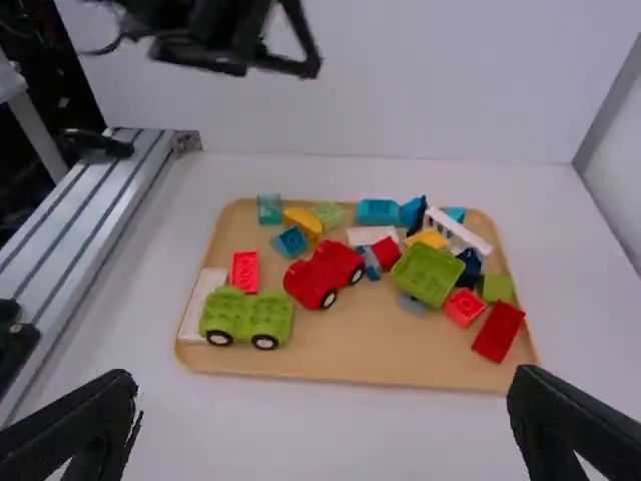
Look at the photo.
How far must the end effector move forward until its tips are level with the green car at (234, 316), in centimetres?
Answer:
27.3 cm
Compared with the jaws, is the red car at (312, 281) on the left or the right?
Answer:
Left
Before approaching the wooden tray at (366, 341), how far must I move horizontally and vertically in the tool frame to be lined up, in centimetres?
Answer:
4.6 cm to the right; 20.7 cm down
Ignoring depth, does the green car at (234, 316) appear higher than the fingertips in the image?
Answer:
Yes
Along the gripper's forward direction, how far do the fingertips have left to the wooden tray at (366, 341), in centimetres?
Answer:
26.8 cm
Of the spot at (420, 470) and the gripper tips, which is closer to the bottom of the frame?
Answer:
The spot at (420, 470)
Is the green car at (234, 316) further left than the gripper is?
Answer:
Yes
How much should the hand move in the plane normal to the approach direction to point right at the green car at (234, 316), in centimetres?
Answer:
9.4 cm to the left; 17.8 cm down
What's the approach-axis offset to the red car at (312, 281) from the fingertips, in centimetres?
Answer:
31.4 cm
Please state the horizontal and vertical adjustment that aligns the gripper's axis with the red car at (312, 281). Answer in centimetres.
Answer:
1.2 cm to the left; 15.9 cm down
